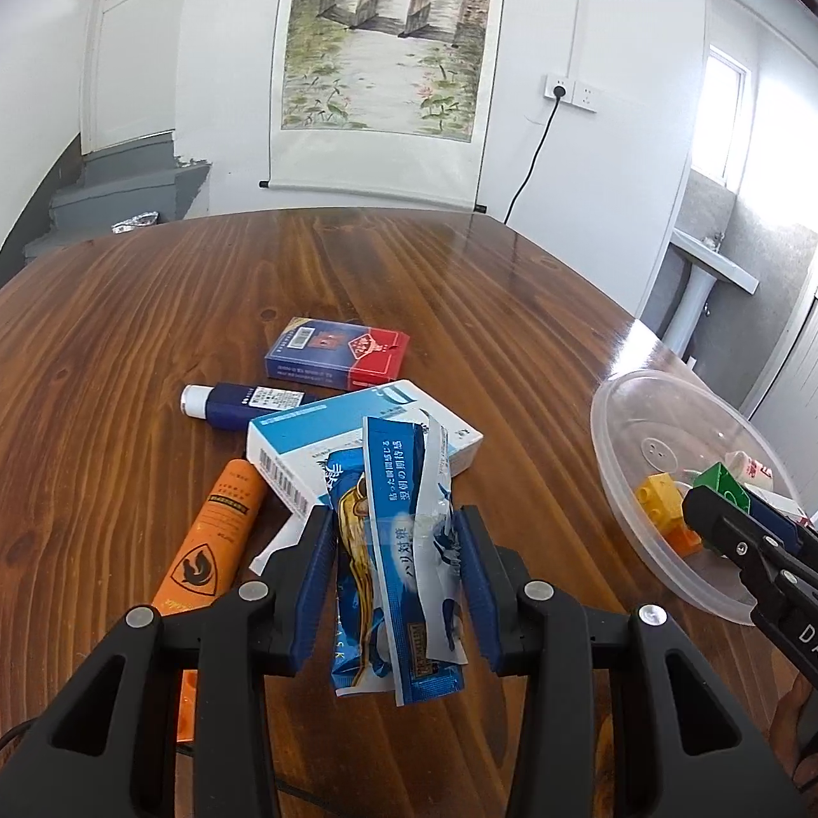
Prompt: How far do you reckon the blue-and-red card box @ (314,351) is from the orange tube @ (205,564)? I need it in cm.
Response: 16.1

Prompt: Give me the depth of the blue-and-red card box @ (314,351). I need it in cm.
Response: 26.3

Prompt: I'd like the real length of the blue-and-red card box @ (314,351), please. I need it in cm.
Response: 9.1

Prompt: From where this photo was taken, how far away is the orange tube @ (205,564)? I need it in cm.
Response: 14.6

